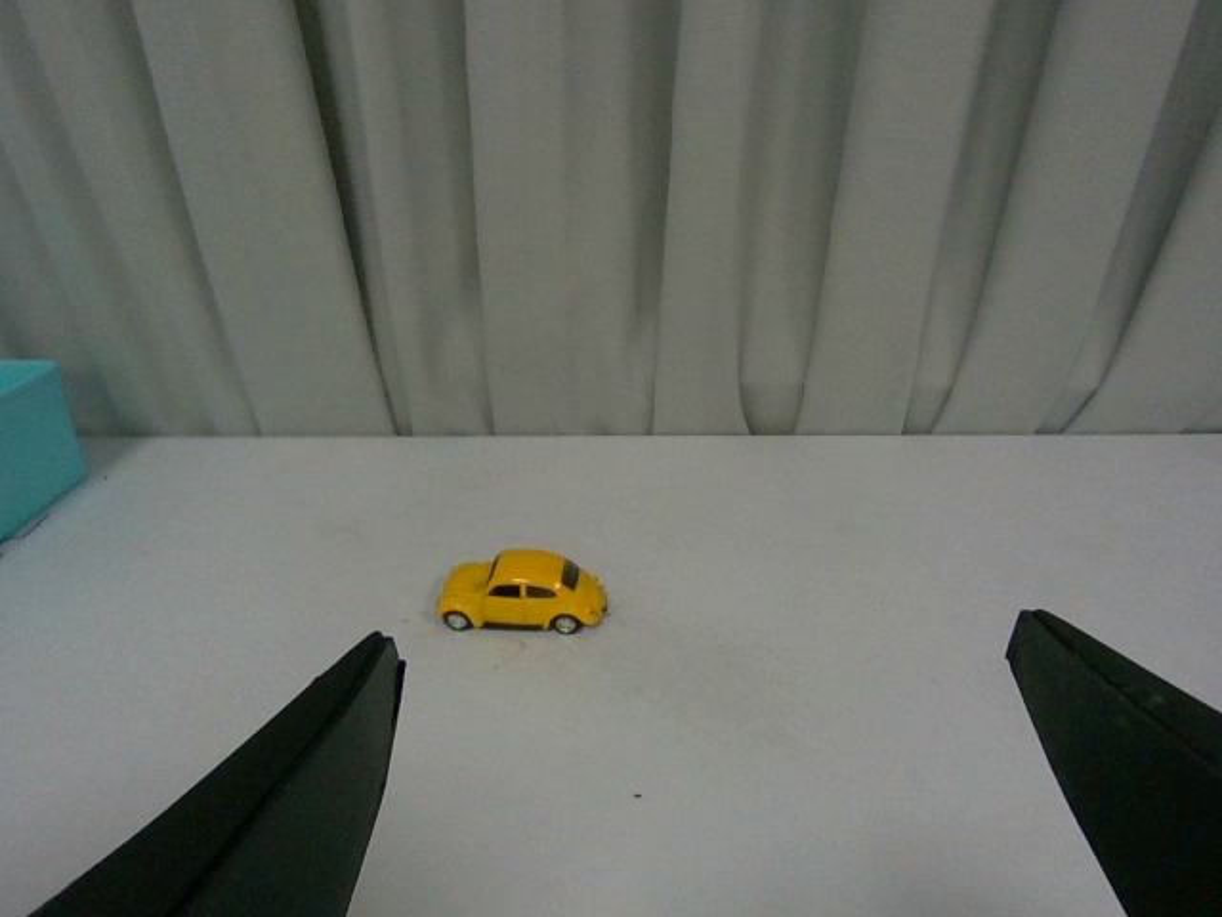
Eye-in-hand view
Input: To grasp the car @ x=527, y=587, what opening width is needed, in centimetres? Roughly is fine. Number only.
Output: 5
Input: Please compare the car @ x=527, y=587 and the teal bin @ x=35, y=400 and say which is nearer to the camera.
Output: car
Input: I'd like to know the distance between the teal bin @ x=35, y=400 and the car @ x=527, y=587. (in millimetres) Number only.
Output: 424
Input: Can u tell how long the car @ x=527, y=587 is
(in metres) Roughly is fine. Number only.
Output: 0.10
